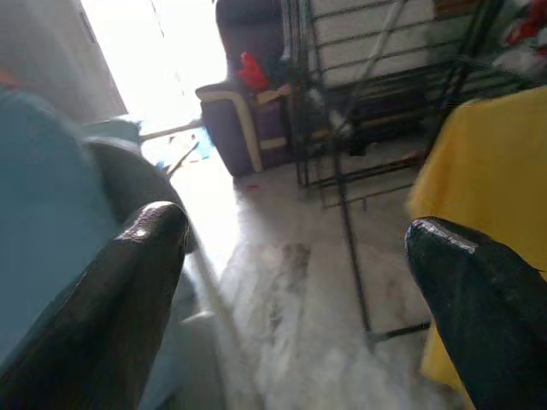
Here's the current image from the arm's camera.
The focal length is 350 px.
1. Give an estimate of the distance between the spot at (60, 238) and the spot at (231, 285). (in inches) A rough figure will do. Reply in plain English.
Approximately 31 in.
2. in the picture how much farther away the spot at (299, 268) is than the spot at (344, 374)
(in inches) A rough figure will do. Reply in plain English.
12 in farther.
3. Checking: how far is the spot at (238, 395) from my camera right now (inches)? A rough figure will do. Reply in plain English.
The spot at (238, 395) sits about 19 in away.
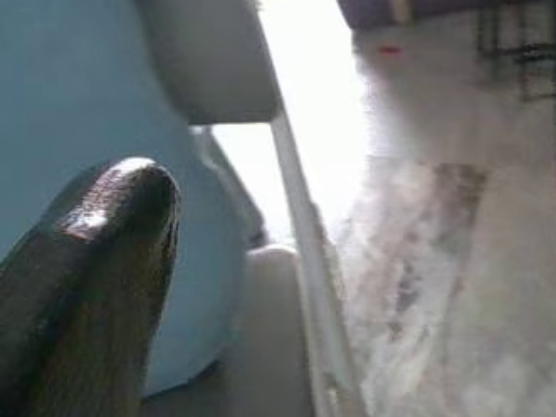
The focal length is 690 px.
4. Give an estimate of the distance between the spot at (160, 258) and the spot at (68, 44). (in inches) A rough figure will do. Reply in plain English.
Approximately 15 in.
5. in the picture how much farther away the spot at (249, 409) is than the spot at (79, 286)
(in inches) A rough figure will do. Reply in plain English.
17 in farther.
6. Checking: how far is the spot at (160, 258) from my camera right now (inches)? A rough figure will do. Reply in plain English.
The spot at (160, 258) sits about 4 in away.
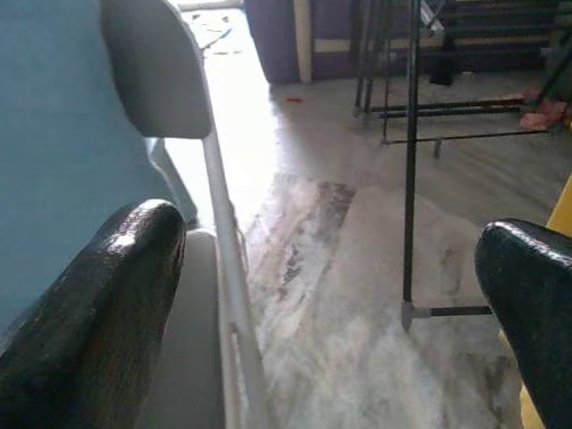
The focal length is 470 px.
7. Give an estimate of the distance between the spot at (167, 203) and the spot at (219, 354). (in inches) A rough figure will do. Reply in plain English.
Approximately 16 in.
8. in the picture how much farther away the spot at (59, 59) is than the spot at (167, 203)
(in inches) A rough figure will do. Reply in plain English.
11 in farther.
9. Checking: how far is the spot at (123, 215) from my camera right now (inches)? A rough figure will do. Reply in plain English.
The spot at (123, 215) sits about 3 in away.
